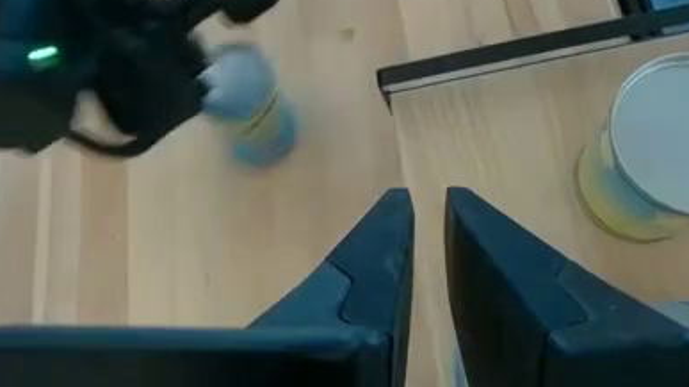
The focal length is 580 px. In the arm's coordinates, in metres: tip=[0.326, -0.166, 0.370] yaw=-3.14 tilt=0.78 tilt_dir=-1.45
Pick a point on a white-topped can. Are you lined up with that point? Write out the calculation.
White-topped can: at (688, 159)
Going straight down, the gripper lands at: (443, 335)
Offset right in the image ≈ 0.103 m
Offset up in the image ≈ 0.051 m
Image right, in the arm's axes = (cos(yaw), sin(yaw)) = (cos(-3.14), sin(-3.14)) = (-1.000, -0.002)
Image up, in the arm's axes = (-sin(yaw), cos(yaw)) = (0.002, -1.000)
Move = offset right × image right + offset up × image up = 0.103 × (-1.000, -0.002) + 0.051 × (0.002, -1.000) = (-0.103, -0.051) m
Target = tip + move = (0.326, -0.166) + (-0.103, -0.051) = (0.223, -0.217) m
Distance to move = √((-0.103)² + (-0.051)²) = 0.115 m
Lined up (within 0.02 m)? 0.115 ≥ 0.02, so no
